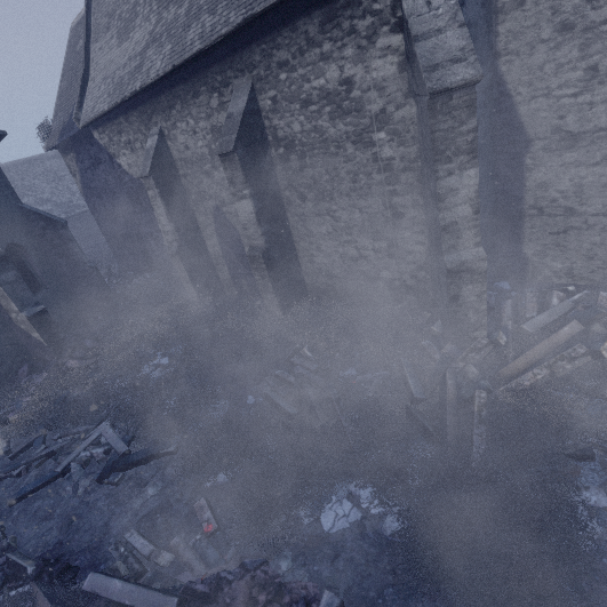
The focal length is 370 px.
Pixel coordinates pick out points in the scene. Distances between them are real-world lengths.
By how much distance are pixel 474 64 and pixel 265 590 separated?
23.9 ft

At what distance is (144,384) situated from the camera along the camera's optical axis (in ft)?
30.0

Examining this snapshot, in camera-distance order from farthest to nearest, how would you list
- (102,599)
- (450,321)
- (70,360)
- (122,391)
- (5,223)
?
(5,223)
(70,360)
(122,391)
(450,321)
(102,599)

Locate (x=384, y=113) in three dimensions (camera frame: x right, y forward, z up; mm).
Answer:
(1487, 7191, 3511)

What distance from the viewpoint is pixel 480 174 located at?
8.00m

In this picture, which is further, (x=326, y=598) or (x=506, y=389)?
(x=506, y=389)

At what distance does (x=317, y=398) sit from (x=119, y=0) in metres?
14.1

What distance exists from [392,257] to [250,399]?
179 inches

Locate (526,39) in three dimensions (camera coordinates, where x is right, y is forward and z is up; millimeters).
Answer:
(4117, 7428, 4878)

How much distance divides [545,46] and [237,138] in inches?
241

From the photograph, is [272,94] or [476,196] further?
[272,94]

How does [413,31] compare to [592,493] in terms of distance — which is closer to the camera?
[592,493]

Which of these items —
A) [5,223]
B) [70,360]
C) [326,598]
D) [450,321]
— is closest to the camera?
[326,598]

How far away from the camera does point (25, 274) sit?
12.3 meters

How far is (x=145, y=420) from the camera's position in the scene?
7.89 metres

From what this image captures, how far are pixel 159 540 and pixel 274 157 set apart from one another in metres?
8.41

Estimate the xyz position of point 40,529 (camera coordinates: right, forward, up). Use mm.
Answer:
(-4730, 6039, -4078)

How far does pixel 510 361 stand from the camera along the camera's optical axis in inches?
267

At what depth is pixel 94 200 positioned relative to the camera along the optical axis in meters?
18.7

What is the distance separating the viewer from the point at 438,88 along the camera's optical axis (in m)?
5.24

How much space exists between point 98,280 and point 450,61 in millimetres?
13909

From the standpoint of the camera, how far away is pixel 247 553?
4.87m

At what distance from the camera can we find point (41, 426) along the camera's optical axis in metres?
8.73
